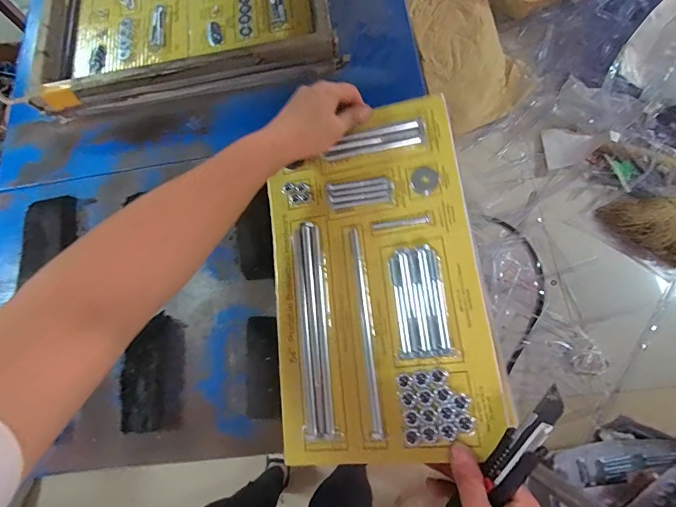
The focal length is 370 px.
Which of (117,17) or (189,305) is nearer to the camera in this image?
(189,305)

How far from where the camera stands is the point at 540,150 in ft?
5.108

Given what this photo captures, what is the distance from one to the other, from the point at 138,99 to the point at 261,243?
34.1cm

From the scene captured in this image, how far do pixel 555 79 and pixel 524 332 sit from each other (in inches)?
46.18

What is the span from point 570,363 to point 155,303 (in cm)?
142.7

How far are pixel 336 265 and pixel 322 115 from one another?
167 mm

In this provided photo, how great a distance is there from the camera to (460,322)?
1.219 feet

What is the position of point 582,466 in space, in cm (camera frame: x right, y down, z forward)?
(65.5, 57.2, 97.9)

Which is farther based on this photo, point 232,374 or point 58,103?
point 58,103

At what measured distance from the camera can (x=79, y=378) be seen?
260 mm

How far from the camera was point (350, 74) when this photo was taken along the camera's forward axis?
580 millimetres

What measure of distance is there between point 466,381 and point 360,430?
0.388ft

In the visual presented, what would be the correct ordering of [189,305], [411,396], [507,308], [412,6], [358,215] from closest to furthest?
[411,396], [358,215], [189,305], [507,308], [412,6]

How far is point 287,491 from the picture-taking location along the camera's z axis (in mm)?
1254

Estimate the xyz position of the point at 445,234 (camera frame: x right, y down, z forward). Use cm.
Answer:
(11.7, -2.1, 40.0)

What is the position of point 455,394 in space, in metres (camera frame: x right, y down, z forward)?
(0.112, 0.134, 0.348)

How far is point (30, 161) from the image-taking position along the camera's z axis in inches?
23.80

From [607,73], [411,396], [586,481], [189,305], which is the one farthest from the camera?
[607,73]

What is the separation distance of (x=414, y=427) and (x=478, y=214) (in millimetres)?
1245

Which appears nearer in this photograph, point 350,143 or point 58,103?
point 350,143

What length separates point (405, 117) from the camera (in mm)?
435

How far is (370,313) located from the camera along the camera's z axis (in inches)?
15.81

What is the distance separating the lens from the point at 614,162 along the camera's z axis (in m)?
1.465
